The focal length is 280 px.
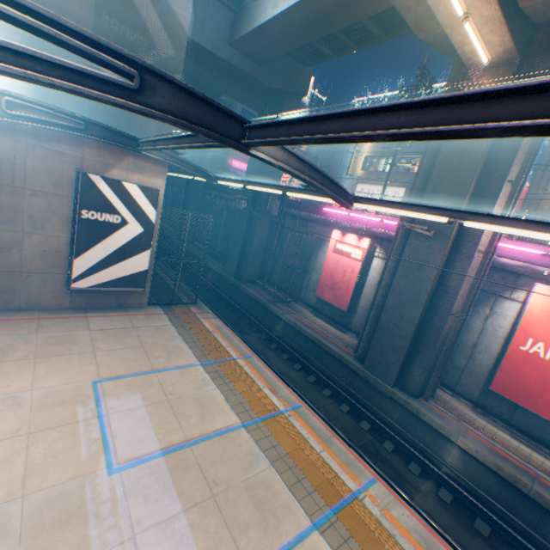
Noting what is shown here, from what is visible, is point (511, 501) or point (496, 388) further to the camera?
point (496, 388)

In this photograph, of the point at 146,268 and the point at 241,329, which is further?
the point at 241,329

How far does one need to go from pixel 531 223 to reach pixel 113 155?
12.5 m

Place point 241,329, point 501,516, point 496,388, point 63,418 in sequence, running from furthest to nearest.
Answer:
point 241,329
point 496,388
point 501,516
point 63,418

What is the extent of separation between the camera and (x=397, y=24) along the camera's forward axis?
13203 millimetres

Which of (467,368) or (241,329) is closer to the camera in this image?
(467,368)

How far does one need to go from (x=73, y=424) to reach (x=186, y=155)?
30.1m

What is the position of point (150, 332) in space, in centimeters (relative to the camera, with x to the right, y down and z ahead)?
(-504, 232, 1116)

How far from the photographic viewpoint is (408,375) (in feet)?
37.8

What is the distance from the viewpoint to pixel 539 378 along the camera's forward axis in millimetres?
9695

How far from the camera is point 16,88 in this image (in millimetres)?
8562

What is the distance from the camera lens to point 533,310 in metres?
9.90

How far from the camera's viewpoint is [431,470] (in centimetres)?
917

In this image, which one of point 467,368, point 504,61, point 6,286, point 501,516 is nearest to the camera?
point 501,516

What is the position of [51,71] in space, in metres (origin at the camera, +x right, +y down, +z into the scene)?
(-2.34, -2.12, 2.87)

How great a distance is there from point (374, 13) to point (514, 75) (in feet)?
18.0

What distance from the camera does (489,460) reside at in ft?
29.5

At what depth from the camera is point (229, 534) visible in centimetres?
508

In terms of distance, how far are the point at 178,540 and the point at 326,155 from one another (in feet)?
174

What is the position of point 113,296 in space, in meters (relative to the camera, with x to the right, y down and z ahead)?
(-7.16, 0.97, 12.23)

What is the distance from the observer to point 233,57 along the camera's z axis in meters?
15.3

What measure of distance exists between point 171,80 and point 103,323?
10.2 m

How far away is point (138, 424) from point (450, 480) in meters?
9.59
